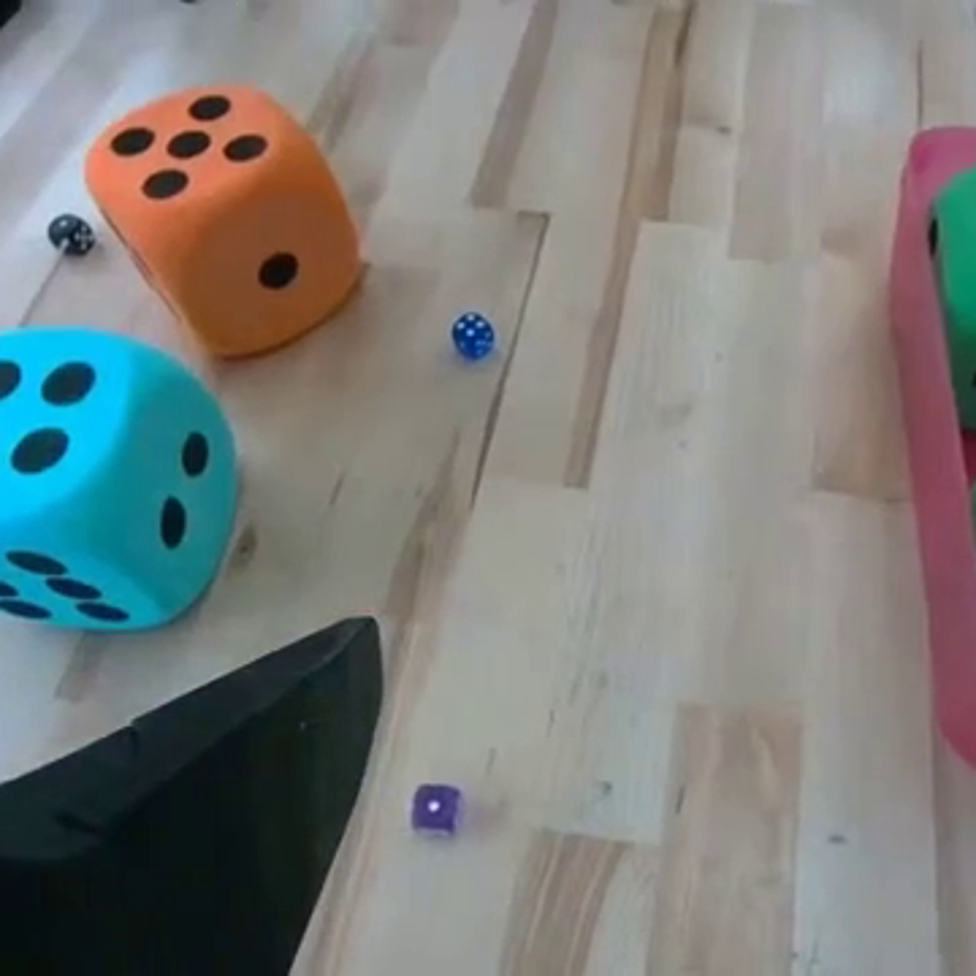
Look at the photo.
Width-wise, the orange die comes in at 8.0cm.
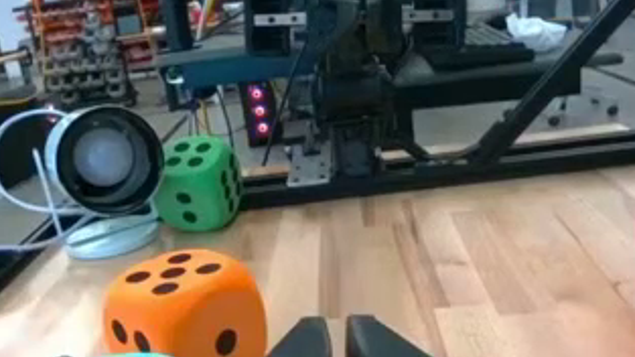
Width-wise, the bright green die comes in at 8.6cm.
